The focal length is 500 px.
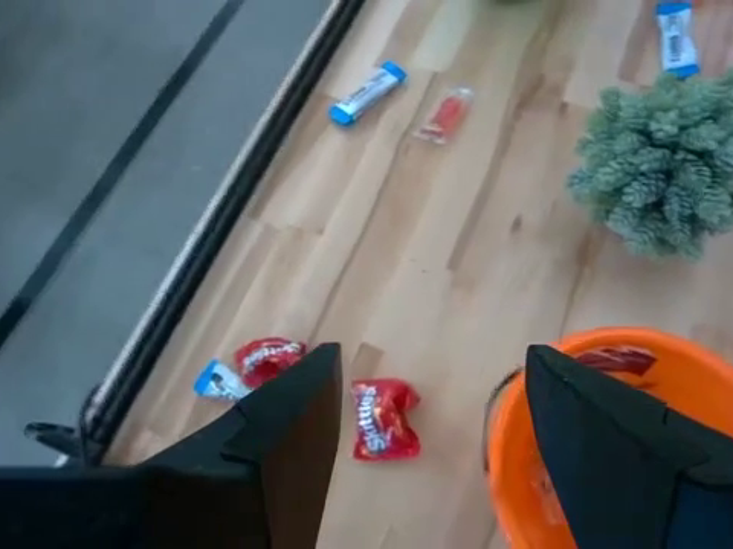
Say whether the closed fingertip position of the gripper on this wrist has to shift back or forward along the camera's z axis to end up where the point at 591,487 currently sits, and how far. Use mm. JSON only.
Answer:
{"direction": "back", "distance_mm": 32}

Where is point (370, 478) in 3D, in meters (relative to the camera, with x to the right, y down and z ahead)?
(0.004, 0.174, 0.419)

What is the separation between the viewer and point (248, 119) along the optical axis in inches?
66.68

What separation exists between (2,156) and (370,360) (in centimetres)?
201.1

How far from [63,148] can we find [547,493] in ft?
6.563

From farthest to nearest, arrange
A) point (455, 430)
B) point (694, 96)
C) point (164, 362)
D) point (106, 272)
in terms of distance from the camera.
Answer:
1. point (106, 272)
2. point (164, 362)
3. point (455, 430)
4. point (694, 96)

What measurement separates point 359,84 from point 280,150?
120mm

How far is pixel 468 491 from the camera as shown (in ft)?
1.314

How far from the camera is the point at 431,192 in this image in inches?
19.90

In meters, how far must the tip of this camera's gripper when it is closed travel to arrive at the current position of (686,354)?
0.249

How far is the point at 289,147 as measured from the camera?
1.840 feet

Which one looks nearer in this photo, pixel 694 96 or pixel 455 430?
pixel 694 96

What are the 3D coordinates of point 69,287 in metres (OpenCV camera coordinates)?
(-0.931, 0.041, 1.590)

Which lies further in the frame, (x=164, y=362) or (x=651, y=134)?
(x=164, y=362)

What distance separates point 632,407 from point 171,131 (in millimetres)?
1888

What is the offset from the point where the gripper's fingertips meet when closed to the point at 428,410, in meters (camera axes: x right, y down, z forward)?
(0.039, 0.099, 0.321)

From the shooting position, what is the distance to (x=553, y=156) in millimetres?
493

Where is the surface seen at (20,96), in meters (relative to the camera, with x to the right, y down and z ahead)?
(-1.334, -0.688, 1.967)

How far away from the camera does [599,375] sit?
87 millimetres

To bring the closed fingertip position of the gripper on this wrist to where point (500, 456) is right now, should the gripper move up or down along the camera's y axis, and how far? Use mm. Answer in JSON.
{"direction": "down", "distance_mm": 85}

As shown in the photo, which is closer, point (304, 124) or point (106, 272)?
point (304, 124)

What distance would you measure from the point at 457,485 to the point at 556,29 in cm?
49.5

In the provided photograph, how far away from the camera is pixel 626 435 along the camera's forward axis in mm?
67

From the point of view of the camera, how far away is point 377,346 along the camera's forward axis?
45.9 cm

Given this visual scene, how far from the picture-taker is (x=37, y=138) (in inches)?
73.54

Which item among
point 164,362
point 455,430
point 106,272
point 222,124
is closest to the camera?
point 455,430

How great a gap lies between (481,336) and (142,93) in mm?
1823
